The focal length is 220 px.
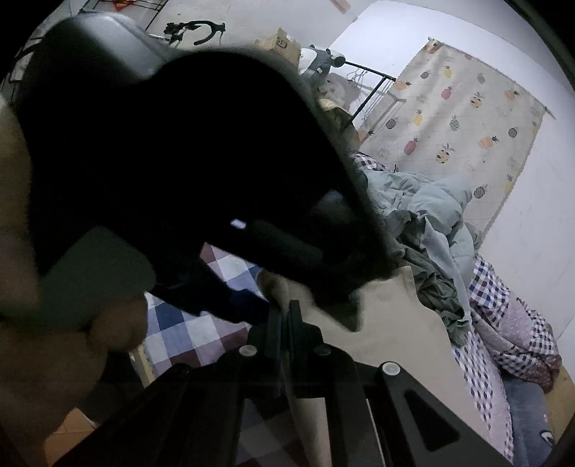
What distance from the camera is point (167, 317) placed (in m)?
0.161

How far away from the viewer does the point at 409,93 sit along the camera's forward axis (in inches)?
46.14

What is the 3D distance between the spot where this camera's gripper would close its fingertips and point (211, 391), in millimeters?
75

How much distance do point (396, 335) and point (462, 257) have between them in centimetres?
53.4

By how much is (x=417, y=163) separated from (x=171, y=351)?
159.3 cm

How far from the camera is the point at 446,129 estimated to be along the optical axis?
1035 millimetres

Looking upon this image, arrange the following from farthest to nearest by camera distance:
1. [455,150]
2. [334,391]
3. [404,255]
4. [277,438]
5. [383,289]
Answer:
[455,150]
[404,255]
[383,289]
[277,438]
[334,391]

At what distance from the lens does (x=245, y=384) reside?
0.068 m

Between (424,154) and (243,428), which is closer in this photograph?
(243,428)

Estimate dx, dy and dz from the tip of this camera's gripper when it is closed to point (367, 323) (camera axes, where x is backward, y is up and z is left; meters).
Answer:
(-0.063, -0.036, -0.078)

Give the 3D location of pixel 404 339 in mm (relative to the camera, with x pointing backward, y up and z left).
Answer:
(-206, -102, -135)

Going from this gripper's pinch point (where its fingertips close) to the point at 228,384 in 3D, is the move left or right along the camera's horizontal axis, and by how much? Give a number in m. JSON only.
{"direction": "left", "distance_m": 0.020}

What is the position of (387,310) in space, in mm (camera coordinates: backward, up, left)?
(-230, -72, -120)

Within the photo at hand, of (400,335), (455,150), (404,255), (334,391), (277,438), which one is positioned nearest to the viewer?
(334,391)

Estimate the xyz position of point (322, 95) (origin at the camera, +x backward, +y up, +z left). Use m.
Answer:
(-1.389, 1.173, -0.294)

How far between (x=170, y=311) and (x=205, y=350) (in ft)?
0.151

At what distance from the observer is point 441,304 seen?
0.357 meters

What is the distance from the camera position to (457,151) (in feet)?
3.315

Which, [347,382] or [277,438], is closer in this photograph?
[347,382]

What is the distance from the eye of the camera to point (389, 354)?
17.7 cm

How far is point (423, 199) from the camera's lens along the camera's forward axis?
2.055ft

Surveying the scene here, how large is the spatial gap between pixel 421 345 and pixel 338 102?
180.1cm

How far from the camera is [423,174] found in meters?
1.192

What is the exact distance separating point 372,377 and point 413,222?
583 millimetres

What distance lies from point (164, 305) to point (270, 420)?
12.7cm

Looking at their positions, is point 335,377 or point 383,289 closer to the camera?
point 335,377

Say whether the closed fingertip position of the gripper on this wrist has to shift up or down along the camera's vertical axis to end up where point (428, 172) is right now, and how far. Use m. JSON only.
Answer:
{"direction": "up", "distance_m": 0.535}
